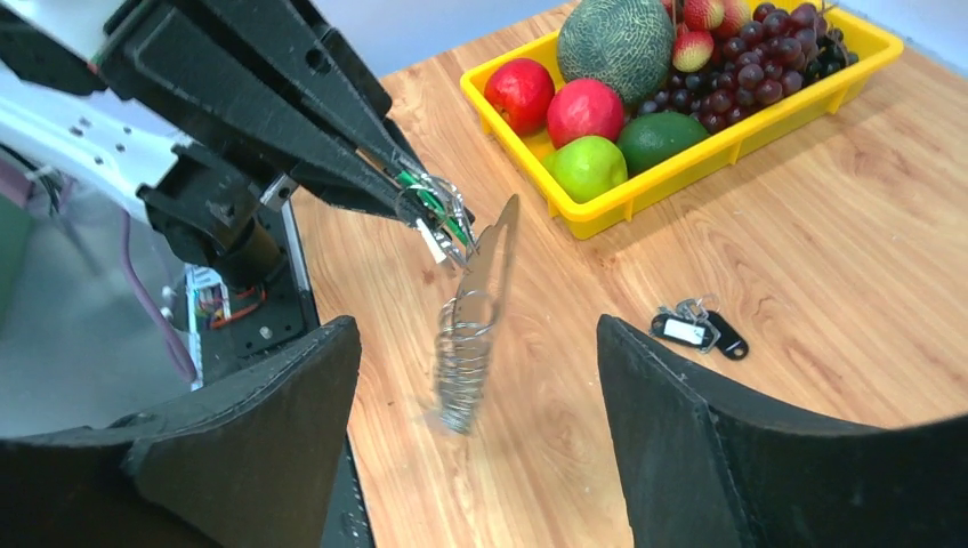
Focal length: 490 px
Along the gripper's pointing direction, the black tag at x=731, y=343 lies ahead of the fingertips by 12.6 centimetres.
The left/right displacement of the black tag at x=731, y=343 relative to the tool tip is 20.9 centimetres to the right.
